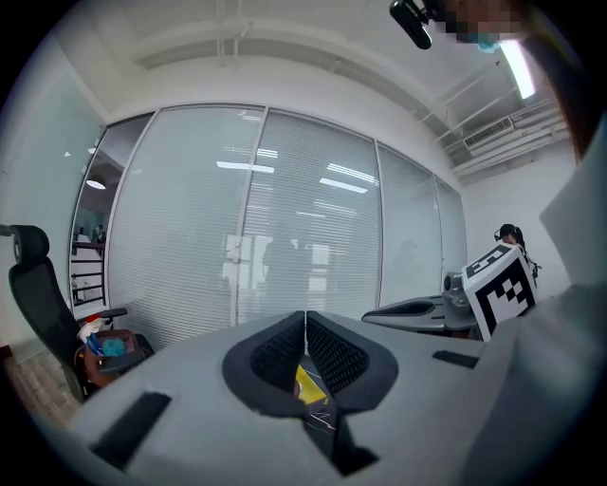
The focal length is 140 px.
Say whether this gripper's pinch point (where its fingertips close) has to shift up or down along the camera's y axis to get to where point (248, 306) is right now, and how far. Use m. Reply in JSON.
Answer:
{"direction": "down", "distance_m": 0.343}

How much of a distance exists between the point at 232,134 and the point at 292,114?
1.827ft

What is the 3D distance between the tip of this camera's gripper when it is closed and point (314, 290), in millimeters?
854

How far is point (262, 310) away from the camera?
32.13 inches

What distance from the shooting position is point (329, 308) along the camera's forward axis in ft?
3.06

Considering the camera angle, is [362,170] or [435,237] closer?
[362,170]

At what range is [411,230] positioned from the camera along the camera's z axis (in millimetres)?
1209

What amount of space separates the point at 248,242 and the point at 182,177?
0.65 metres

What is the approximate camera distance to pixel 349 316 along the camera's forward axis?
0.96 meters

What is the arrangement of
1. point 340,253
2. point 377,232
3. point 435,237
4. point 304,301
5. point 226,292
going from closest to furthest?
point 226,292 < point 304,301 < point 340,253 < point 377,232 < point 435,237

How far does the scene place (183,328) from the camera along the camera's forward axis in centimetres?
66.1

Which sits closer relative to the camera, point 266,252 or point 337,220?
point 266,252

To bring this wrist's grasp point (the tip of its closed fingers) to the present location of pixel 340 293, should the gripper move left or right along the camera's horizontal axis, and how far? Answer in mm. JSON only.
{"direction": "right", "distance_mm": 249}

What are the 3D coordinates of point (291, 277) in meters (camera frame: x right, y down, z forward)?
(-0.076, 0.230, 0.885)

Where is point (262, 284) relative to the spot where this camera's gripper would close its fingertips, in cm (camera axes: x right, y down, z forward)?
(-26.1, 20.9, 72.3)

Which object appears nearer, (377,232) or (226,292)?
(226,292)

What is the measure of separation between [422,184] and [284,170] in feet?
5.38

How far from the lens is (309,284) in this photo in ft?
2.99

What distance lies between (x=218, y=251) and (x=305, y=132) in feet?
3.71

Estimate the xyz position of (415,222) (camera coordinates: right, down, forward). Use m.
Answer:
(1.152, -0.194, 1.242)

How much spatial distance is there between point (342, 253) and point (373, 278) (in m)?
0.34

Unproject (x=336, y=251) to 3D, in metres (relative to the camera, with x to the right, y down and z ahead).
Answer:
(0.228, 0.068, 0.983)

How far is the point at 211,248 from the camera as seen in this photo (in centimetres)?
77.0

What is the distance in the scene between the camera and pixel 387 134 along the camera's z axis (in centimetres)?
129.3

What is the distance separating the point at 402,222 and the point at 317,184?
0.89 meters

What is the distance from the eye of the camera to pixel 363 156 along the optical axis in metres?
1.16

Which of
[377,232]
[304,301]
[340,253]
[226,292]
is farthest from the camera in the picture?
[377,232]
